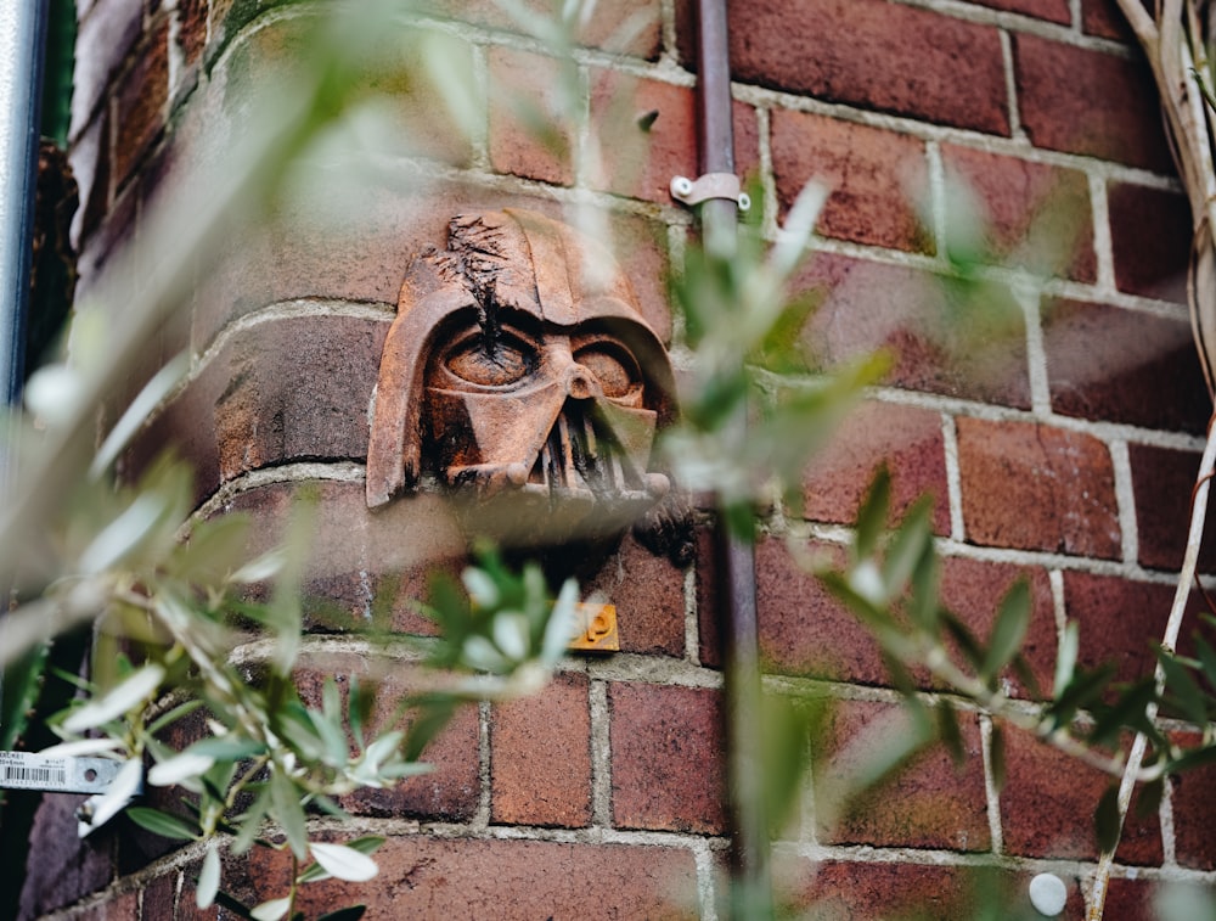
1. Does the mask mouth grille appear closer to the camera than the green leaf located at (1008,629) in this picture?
no
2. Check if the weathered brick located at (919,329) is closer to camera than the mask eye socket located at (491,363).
no
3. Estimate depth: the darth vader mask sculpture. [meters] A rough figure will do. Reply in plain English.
Its depth is about 1.3 m.
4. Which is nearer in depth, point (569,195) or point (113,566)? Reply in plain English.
I'd say point (113,566).
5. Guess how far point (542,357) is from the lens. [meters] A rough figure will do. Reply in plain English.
It's 1.3 m away.
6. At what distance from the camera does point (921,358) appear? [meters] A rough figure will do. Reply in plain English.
1.5 m from the camera.
